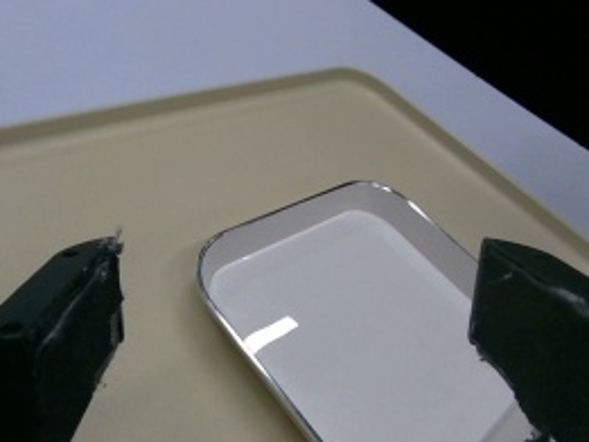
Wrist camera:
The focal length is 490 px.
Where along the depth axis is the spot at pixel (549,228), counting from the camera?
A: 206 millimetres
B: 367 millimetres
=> B
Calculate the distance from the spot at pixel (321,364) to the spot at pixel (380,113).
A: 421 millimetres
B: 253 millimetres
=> B
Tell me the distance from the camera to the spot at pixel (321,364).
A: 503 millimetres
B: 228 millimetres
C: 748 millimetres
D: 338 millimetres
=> B
